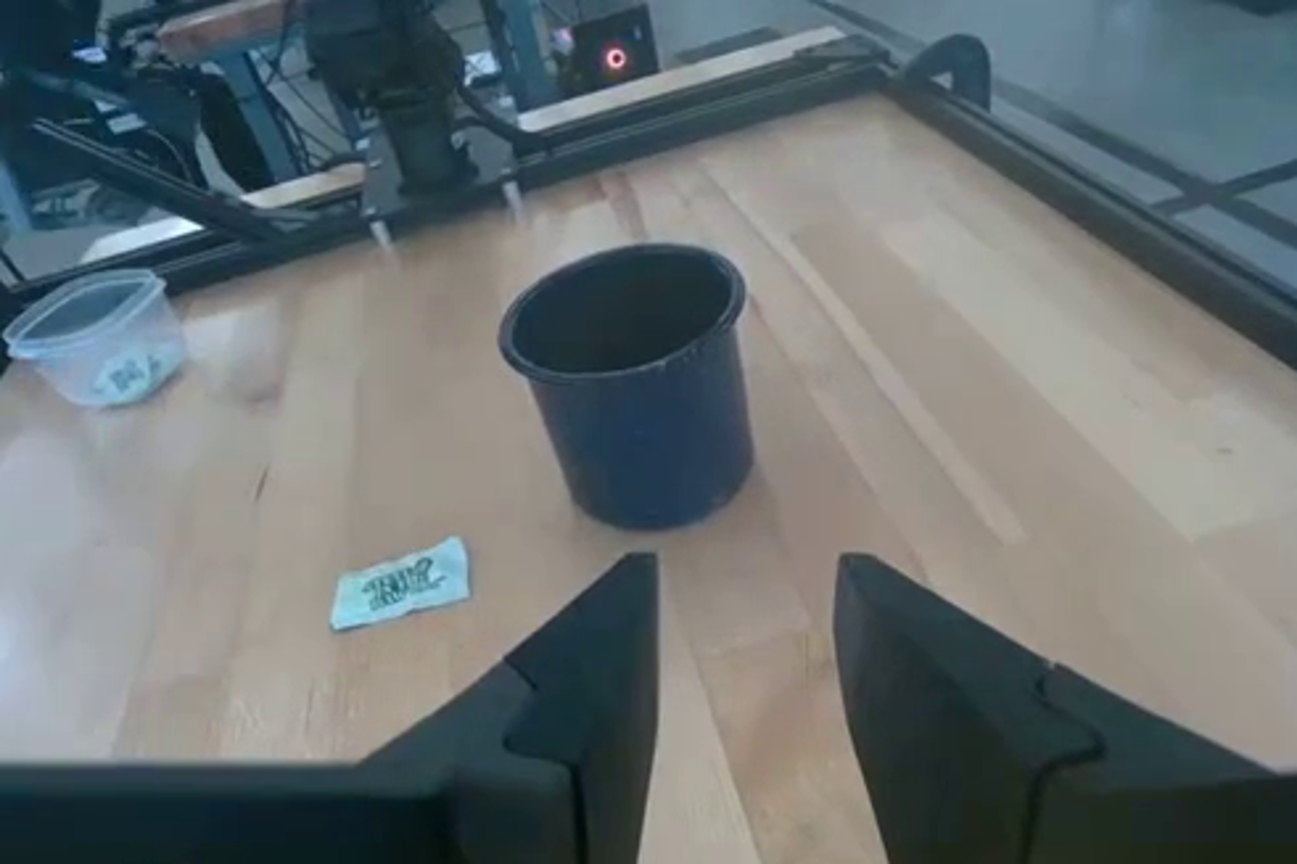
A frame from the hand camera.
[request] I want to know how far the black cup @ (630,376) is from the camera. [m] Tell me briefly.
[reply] From the lens, the black cup @ (630,376) is about 0.313 meters away.
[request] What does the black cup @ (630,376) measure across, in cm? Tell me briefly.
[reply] The span of the black cup @ (630,376) from edge to edge is 8.5 centimeters.
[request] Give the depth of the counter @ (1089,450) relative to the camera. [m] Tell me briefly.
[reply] The range from the camera to the counter @ (1089,450) is 0.360 meters.
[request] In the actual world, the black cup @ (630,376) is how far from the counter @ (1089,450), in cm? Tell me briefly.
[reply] The Euclidean distance from the black cup @ (630,376) to the counter @ (1089,450) measures 20.0 centimeters.
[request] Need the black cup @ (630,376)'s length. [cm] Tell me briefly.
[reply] The length of the black cup @ (630,376) is about 12.6 centimeters.
